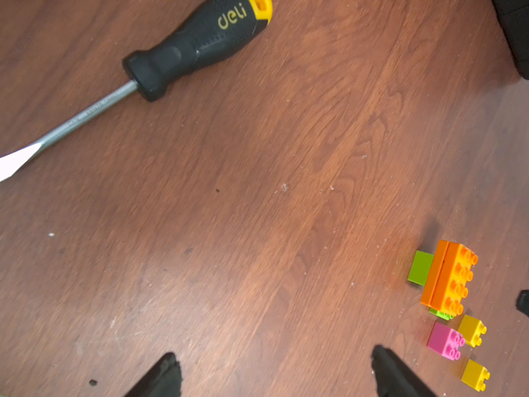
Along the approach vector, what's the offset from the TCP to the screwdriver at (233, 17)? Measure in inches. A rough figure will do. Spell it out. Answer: Four inches.
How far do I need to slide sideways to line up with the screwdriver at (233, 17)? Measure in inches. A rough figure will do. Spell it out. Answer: One inch to the left.
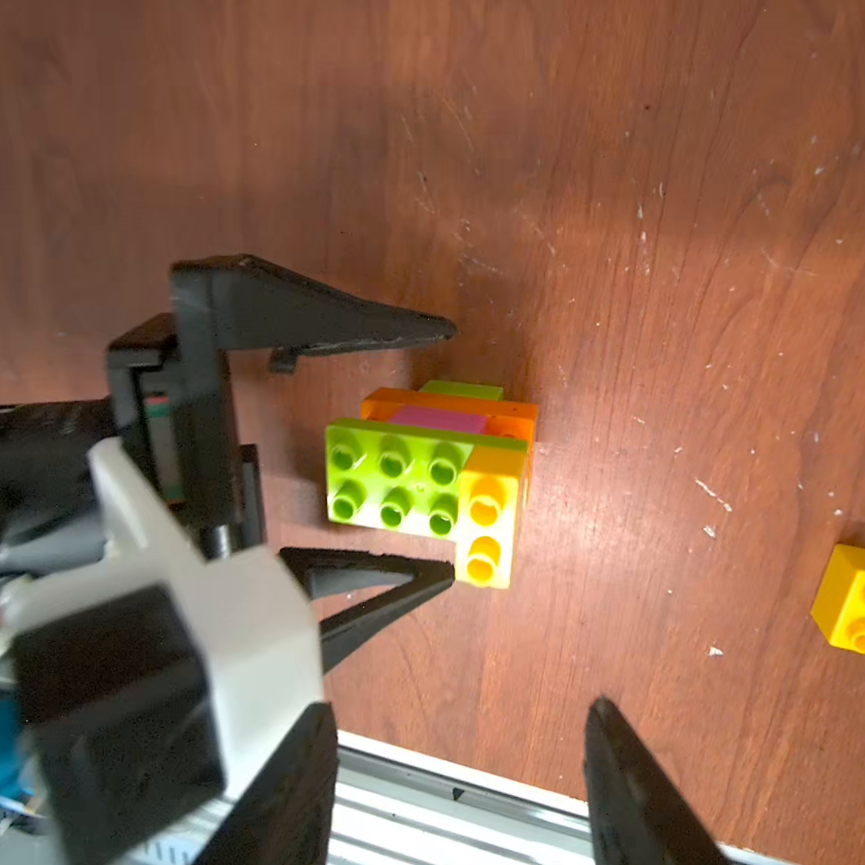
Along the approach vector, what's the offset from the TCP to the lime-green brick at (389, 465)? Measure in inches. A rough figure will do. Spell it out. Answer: Three inches.
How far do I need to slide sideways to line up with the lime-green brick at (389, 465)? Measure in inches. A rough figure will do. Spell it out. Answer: One inch to the left.
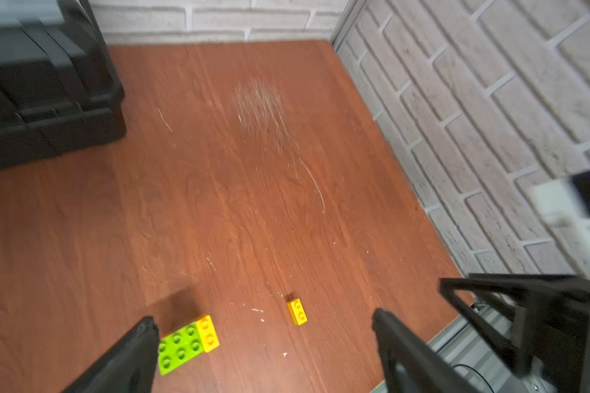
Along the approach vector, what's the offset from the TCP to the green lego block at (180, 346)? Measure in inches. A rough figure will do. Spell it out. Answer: Five inches.
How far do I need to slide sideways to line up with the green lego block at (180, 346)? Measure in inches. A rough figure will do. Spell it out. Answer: Four inches to the left.
